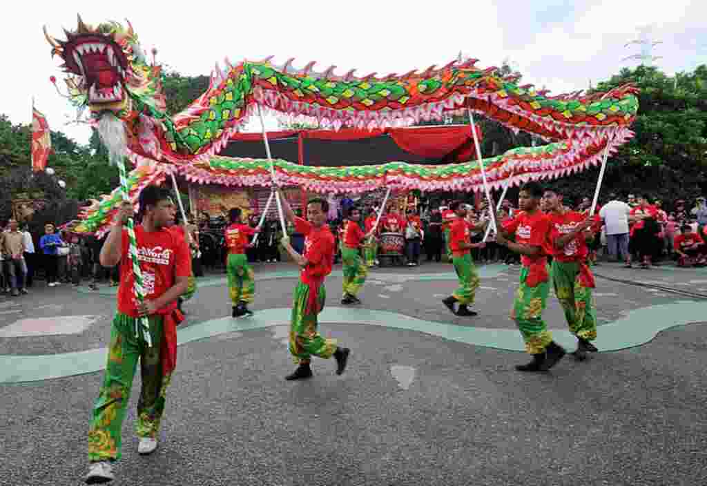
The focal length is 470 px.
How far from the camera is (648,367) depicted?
4.39 m

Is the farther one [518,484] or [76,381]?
[76,381]

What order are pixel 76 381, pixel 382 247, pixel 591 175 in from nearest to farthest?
1. pixel 76 381
2. pixel 382 247
3. pixel 591 175

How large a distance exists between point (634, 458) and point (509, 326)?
3.32 meters

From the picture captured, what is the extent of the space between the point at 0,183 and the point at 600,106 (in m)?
16.8

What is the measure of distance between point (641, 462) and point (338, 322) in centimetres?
417

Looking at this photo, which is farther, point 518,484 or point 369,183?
point 369,183

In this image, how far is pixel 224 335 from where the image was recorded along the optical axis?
5844 mm

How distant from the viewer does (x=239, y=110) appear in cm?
568

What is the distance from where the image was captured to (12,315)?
7641 mm

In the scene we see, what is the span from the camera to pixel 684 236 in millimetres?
11477

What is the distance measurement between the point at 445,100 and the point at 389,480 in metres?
5.14

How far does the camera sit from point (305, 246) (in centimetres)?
447

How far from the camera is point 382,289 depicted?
9.12 meters

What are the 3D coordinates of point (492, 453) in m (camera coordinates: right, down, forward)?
(0.86, 1.30, 2.88)

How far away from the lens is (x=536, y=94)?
6.91m

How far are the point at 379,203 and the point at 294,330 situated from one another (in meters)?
12.5

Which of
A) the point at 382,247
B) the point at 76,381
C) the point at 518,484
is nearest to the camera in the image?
the point at 518,484

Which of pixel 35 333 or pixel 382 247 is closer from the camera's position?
pixel 35 333

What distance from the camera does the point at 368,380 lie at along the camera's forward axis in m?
4.20

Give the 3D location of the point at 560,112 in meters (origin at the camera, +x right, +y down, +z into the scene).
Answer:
(3.07, -1.94, 6.91)

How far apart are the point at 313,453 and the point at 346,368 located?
1617 millimetres

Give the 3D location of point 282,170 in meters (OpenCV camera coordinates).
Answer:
(-2.08, -2.12, 13.61)
